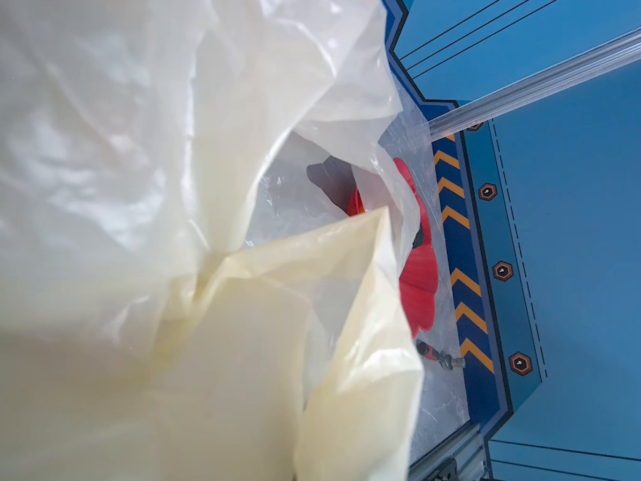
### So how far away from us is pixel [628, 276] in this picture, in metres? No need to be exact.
0.62 m

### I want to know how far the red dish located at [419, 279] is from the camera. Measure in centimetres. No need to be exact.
52 cm

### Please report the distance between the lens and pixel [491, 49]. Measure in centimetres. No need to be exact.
71 cm

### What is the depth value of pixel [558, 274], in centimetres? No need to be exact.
69 cm

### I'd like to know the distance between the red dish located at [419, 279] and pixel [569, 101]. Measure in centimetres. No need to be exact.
61 cm

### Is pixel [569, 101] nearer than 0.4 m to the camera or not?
no

